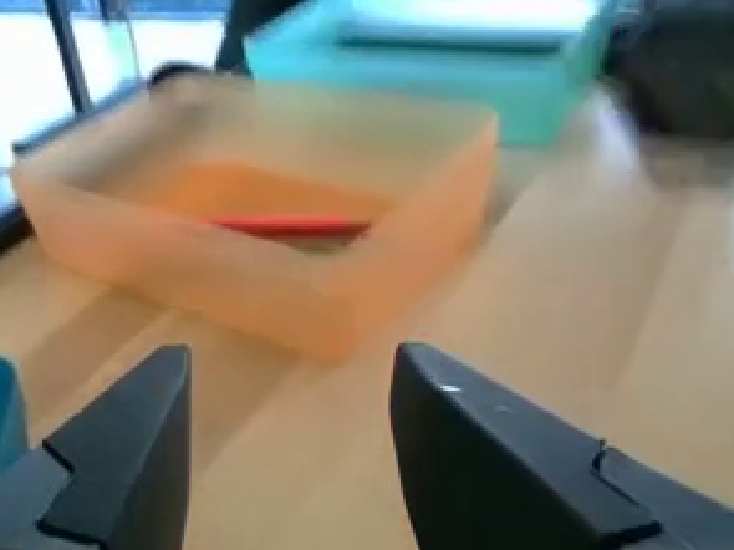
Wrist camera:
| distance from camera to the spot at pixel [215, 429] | 37.3 cm. |
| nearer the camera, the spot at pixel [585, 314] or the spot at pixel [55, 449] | The spot at pixel [55, 449]. |
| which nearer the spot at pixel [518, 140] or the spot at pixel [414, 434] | The spot at pixel [414, 434]. |
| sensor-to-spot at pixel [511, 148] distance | 61.0 cm. |
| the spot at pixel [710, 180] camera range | 54.8 cm. |
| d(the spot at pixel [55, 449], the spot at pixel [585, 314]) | 38.8 cm. |
